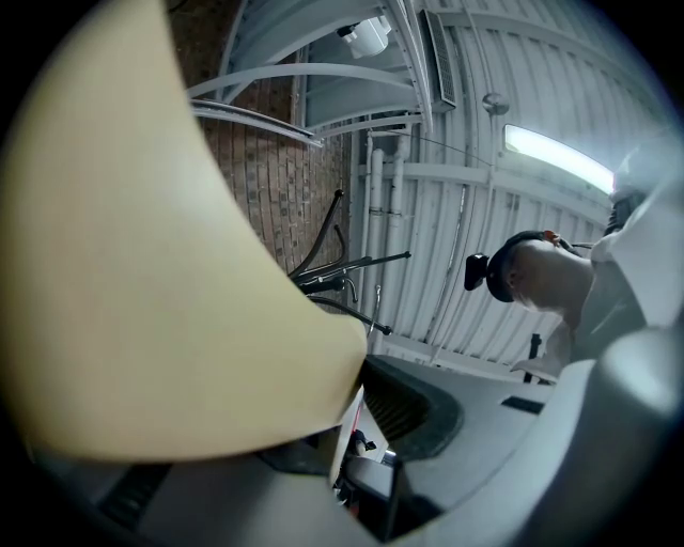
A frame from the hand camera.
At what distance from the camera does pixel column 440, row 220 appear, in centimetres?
137.0 cm.
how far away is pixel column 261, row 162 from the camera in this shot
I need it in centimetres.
61.3 cm.
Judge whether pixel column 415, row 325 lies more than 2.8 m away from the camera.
No.
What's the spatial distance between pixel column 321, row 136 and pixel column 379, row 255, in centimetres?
105.5 cm.
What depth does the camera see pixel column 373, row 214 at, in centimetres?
127.4 cm.
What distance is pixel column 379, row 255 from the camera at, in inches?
57.7 in.
